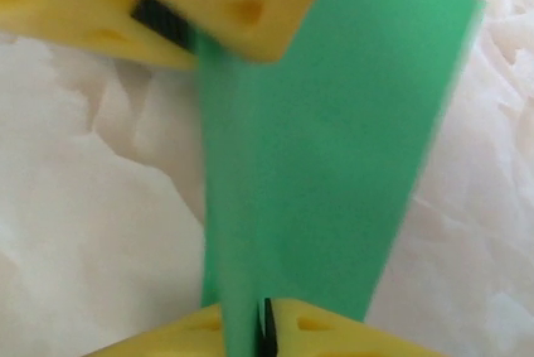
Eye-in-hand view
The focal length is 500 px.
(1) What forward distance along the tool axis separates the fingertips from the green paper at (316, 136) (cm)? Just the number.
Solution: 4.4
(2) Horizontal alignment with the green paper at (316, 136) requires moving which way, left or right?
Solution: right
